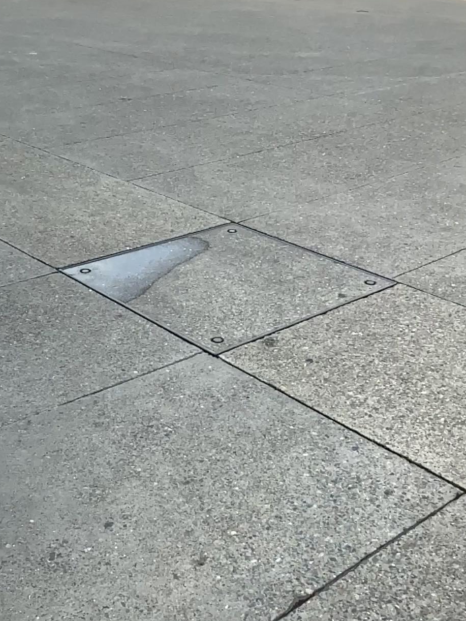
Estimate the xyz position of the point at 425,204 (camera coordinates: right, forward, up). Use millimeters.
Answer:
(1182, 5086, 646)

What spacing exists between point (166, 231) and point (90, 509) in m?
2.46

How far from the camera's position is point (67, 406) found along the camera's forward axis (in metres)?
2.86

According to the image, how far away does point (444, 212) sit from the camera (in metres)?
4.97

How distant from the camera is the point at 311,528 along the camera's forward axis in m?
2.30

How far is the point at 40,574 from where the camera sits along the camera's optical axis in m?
2.09

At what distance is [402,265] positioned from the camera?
423 centimetres

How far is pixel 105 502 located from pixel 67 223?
2559mm

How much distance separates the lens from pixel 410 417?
9.44 ft

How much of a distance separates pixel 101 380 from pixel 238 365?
1.78ft

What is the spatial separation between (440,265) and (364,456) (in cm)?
186

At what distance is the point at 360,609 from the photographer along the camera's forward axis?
2.01m

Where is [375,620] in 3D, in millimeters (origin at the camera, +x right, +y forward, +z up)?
(354, 1975, -766)

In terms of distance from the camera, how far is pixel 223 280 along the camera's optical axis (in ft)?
13.1

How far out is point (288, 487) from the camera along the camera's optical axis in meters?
2.48

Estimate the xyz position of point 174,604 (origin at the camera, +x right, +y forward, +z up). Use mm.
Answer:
(-149, 2008, -744)
